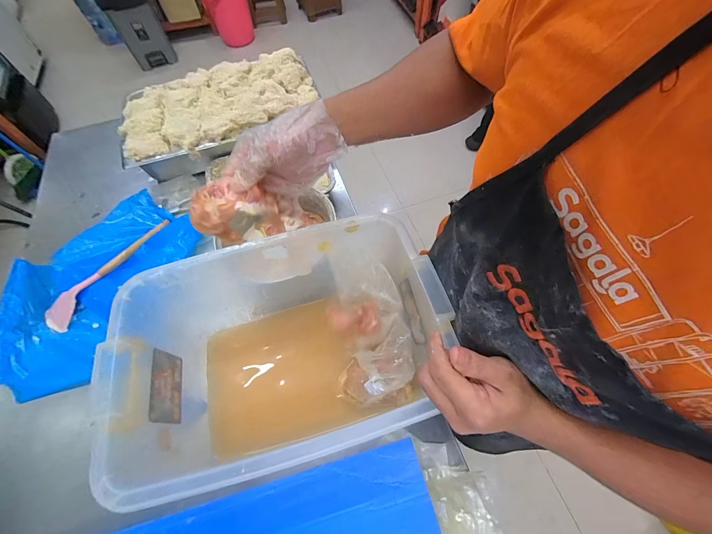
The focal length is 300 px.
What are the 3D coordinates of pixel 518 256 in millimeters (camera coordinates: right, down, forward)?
(127, -8, 236)

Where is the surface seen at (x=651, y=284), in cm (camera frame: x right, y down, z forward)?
(16.5, 1.0, 17.0)

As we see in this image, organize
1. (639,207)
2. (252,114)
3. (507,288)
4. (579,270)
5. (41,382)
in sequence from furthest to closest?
(252,114)
(41,382)
(507,288)
(579,270)
(639,207)

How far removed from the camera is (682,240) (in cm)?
15.3

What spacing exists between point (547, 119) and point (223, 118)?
2.496ft

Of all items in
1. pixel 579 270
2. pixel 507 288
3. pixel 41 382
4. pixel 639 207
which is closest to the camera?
pixel 639 207

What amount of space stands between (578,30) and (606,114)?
55 mm

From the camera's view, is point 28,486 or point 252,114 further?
point 252,114

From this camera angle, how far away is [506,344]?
11.25 inches

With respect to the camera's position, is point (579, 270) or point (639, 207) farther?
point (579, 270)

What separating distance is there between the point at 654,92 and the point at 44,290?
93.3cm

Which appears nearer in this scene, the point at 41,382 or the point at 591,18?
the point at 591,18

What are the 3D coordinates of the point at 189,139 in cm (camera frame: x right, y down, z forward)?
(-39.8, -30.4, 72.5)

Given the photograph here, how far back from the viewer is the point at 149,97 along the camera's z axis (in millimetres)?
797

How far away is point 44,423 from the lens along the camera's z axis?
0.543 metres

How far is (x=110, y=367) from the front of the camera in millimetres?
366

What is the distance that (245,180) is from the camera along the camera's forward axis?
12.94 inches

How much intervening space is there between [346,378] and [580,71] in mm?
486

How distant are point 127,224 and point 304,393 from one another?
1.887ft

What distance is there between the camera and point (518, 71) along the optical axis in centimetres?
21.4

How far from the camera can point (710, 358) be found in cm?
15.8

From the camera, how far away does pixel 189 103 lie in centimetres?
76.8

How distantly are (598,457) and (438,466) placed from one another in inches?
10.21
